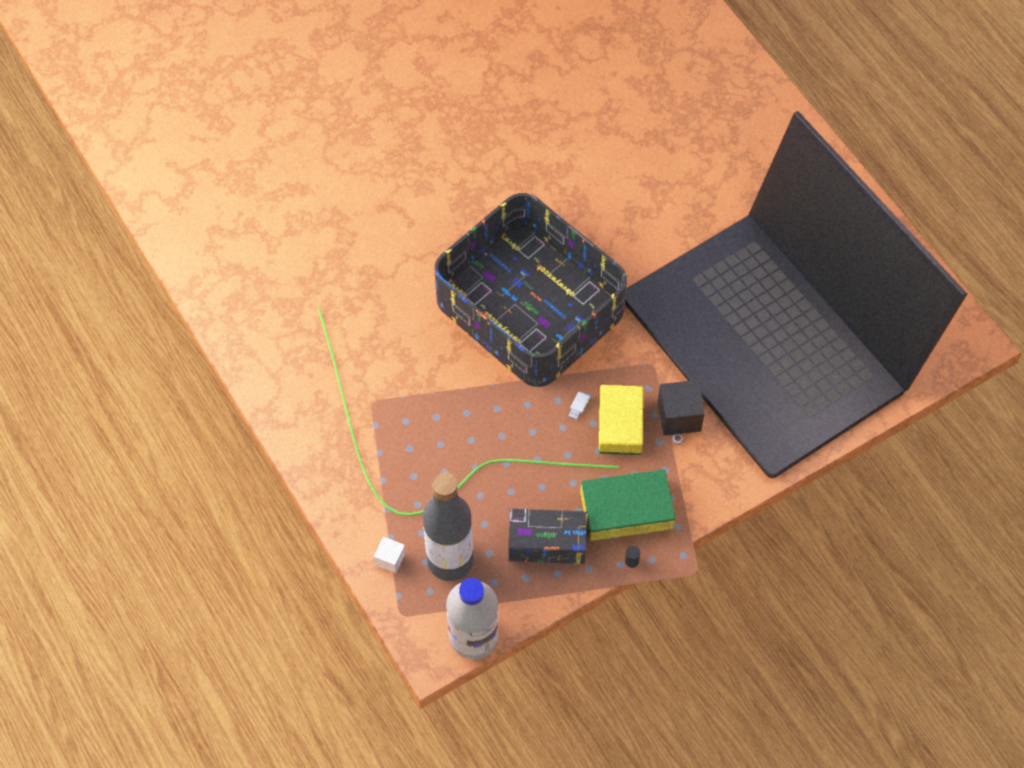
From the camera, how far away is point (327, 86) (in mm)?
2879

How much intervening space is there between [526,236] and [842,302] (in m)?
0.451

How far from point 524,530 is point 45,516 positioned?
1.142 m

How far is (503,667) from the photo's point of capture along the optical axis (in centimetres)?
317.0

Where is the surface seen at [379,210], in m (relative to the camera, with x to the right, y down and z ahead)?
(-0.189, -0.248, 2.776)

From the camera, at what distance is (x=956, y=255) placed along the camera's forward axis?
354.2 centimetres

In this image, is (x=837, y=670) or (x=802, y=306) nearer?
(x=802, y=306)

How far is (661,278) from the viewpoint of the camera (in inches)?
106.59

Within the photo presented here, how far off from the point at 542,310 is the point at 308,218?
0.366m

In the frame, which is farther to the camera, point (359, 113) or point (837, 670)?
point (837, 670)

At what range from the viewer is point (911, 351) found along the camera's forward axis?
2579mm

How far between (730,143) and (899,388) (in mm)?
459

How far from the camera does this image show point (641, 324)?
268.3cm

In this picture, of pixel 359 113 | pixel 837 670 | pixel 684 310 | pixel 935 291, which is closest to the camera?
pixel 935 291

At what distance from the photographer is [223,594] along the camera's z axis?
10.601ft

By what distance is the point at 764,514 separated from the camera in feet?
10.821

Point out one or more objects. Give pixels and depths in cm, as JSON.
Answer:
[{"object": "cap", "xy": [632, 556], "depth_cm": 249.0}]

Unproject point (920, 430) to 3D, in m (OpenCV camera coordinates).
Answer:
(0.708, 0.081, 3.373)
